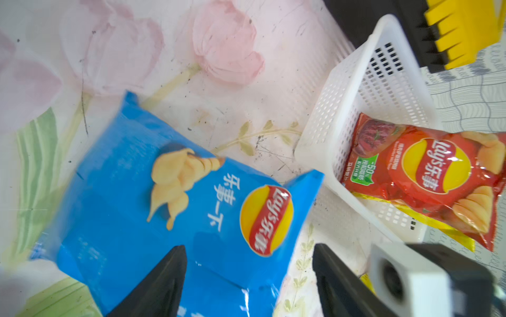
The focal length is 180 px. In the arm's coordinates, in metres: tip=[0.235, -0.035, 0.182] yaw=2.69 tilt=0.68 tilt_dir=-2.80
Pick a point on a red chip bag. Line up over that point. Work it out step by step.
Red chip bag: pixel (434, 171)
Where the gripper would land: (189, 195)
Offset right in the picture ≈ 0.331 m
Offset up in the picture ≈ 0.026 m
Picture right, in the arm's axes = (cos(yaw), sin(yaw)) = (cos(2.69), sin(2.69)) = (-0.900, 0.436)
Picture up, in the arm's axes = (-sin(yaw), cos(yaw)) = (-0.436, -0.900)
Move = offset right * picture right + offset up * picture up = 0.331 * (-0.900, 0.436) + 0.026 * (-0.436, -0.900) = (-0.309, 0.121) m
Goal = tip + move = (0.235, -0.035) + (-0.309, 0.121) = (-0.074, 0.086) m
Length of the move = sqrt((-0.309)^2 + 0.121^2) = 0.332 m
Lined up before the move (within 0.02 m)? 0.332 >= 0.02, so no
